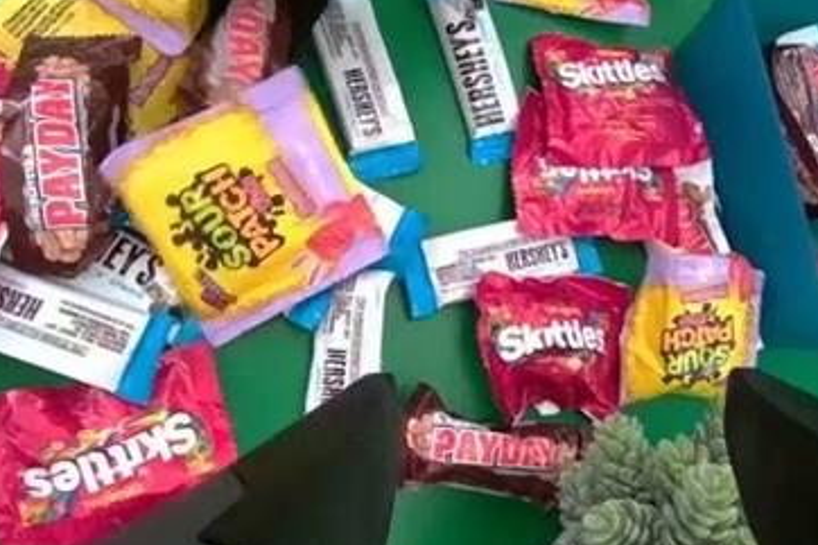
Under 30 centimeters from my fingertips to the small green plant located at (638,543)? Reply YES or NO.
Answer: YES.
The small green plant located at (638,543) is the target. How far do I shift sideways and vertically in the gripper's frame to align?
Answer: Right by 3.6 centimeters, down by 9.5 centimeters.
